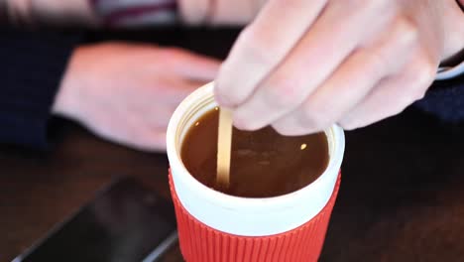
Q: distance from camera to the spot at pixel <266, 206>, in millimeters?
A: 419mm, roughly.
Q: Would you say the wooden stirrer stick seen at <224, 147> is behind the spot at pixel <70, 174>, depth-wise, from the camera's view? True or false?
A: false
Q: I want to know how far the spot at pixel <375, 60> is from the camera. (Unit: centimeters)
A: I'd say 41.6cm.
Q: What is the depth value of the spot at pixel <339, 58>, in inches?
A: Looks like 16.1in.
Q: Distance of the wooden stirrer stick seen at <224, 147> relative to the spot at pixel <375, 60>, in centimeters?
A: Roughly 8.8cm in a straight line.
